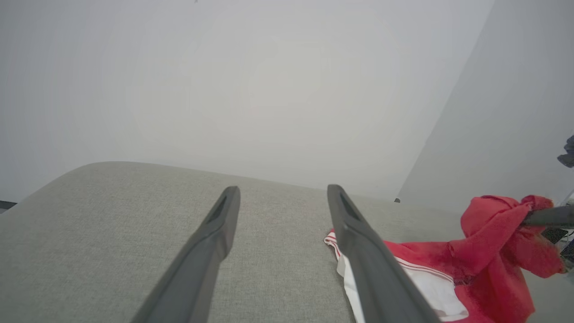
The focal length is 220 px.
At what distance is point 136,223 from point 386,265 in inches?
13.41

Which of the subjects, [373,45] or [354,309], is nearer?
[354,309]

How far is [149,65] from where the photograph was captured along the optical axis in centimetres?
51.8

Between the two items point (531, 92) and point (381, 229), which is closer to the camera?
point (381, 229)

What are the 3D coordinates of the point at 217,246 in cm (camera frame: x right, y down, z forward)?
(-2.3, 3.1, 7.6)

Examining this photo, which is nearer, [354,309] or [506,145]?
[354,309]

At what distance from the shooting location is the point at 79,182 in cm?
37.6

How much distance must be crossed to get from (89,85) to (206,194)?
1.409ft

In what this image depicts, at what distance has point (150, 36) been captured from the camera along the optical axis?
19.27 inches

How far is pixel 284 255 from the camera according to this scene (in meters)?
0.30

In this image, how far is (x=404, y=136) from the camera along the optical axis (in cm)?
70.0

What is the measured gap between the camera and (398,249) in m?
0.34

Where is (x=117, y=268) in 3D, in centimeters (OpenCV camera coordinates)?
(-18.4, 12.4, 23.8)

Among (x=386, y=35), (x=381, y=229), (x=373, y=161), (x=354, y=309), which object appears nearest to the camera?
(x=354, y=309)

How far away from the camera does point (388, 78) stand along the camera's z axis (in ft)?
1.99

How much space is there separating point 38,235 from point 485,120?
1.09 metres

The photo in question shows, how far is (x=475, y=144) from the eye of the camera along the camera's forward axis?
0.75 metres

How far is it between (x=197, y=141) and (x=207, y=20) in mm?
300

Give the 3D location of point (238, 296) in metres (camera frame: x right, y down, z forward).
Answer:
(-0.051, 0.152, 0.238)

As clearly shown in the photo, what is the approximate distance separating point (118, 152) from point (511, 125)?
124.8 cm

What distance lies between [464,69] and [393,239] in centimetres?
57.0

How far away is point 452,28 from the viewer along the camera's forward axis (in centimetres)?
57.1

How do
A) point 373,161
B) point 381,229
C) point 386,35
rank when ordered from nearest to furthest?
point 381,229
point 386,35
point 373,161
